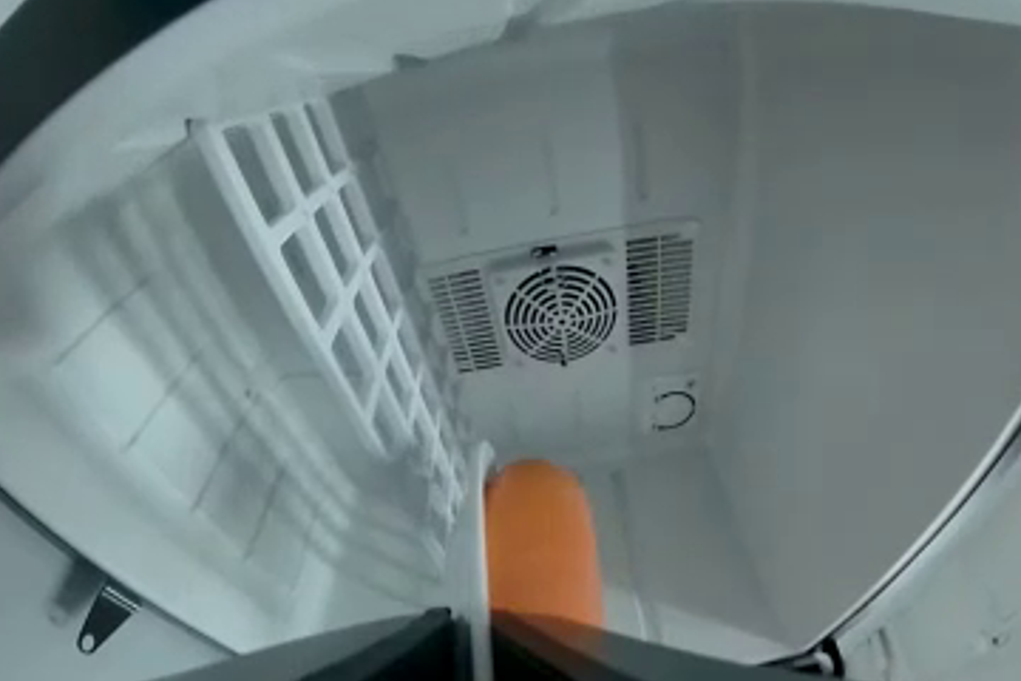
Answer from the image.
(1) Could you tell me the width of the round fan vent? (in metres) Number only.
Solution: 0.079
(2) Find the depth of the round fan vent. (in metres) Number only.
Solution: 0.297
